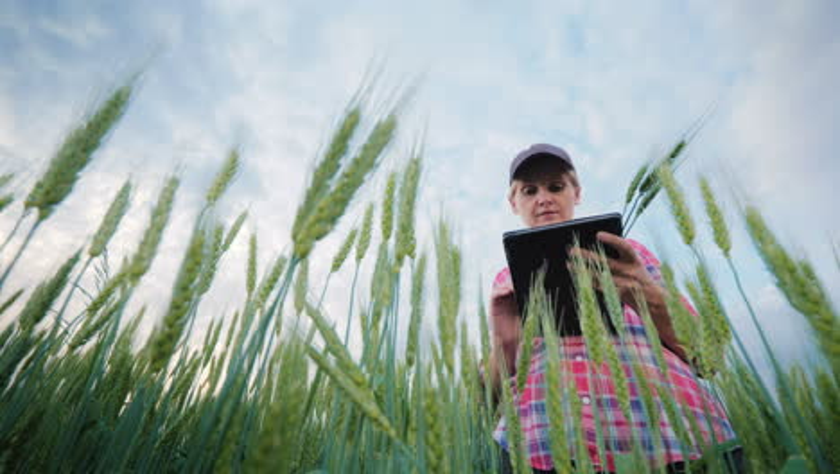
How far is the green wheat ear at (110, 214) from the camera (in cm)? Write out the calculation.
Edges: (131, 182), (90, 258)
Real size ≈ 10.5 cm
Apparent size = √((131 - 90)² + (258 - 182)²) = 86 px
Focal length ≈ 460 px
Depth = focal length × real size / apparent size = 460 × 10.5 / 86 = 56.2 cm
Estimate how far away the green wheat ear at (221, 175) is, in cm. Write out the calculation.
Edges: (238, 153), (207, 205)
Real size ≈ 7.6 cm
Apparent size = √((238 - 207)² + (205 - 153)²) = 61 px
Depth = focal length × real size / apparent size = 460 × 7.6 / 61 = 57.3 cm
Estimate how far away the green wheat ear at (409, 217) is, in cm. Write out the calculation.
Edges: (410, 158), (401, 265)
Real size ≈ 11.7 cm
Apparent size = √((410 - 401)² + (265 - 158)²) = 107 px
Depth = focal length × real size / apparent size = 460 × 11.7 / 107 = 50.3 cm
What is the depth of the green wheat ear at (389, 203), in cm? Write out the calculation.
Edges: (390, 173), (385, 241)
Real size ≈ 8.7 cm
Apparent size = √((390 - 385)² + (241 - 173)²) = 68 px
Depth = focal length × real size / apparent size = 460 × 8.7 / 68 = 58.9 cm
